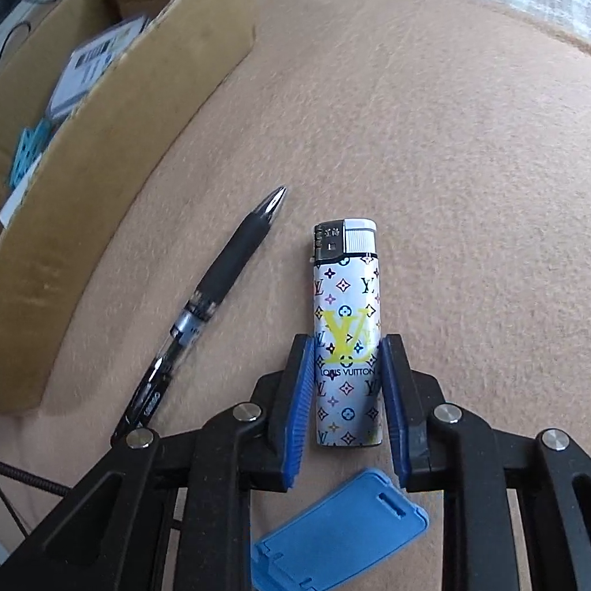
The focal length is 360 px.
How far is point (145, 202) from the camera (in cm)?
15.6
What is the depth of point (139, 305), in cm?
14.2
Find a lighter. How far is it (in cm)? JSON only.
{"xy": [346, 343], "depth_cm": 11.2}
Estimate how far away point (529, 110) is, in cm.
15.2
